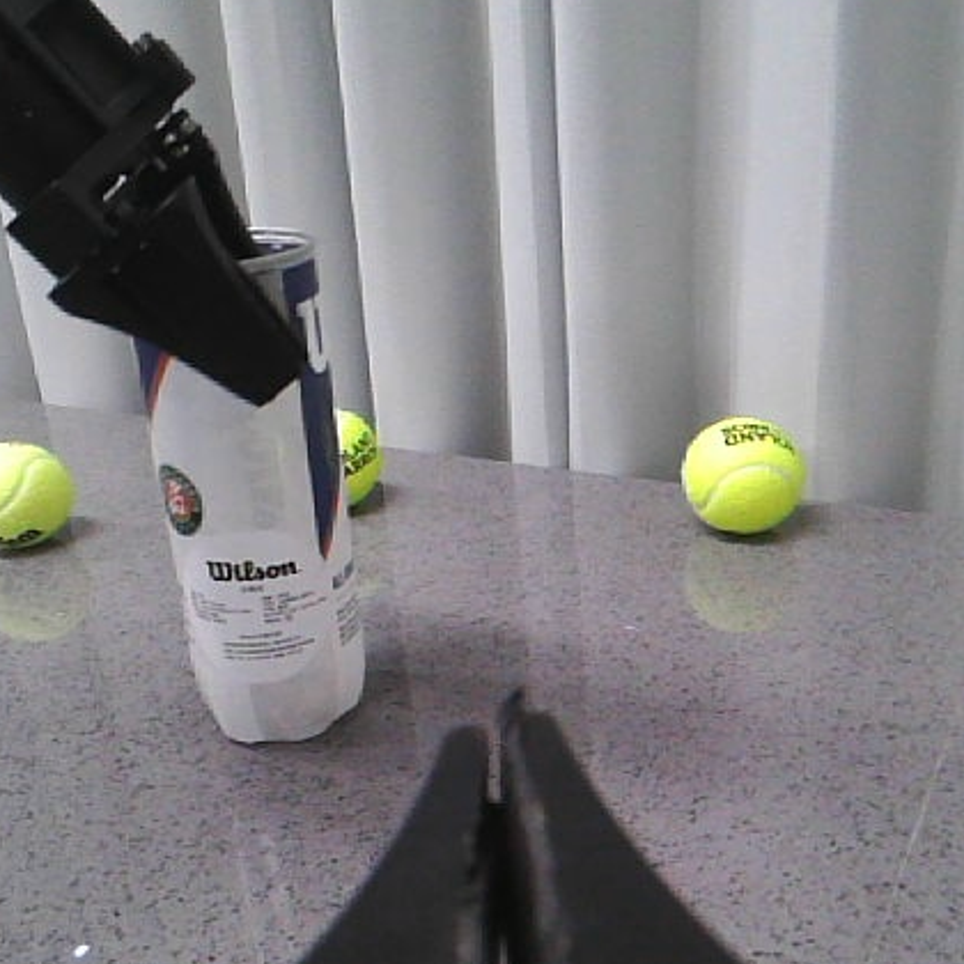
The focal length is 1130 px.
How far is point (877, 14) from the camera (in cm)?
60.3
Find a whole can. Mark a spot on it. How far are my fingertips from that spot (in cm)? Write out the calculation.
Where the fingertips would meet: at (510, 804), depth: about 11.7 cm
Whole can: at (246, 473), depth: about 43.3 cm
Forward = object depth - fingertip depth = 43.3 - 11.7 = 31.6 cm
Right of the fingertips: about -9.3 cm
Down from the fingertips: about -4.0 cm
Total distance = sqrt(forward^2 + right^2 + down^2) = sqrt(31.6^2 + (-9.3)^2 + (-4.0)^2) = 33.2 cm
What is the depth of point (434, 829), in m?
0.090
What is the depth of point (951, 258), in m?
0.655
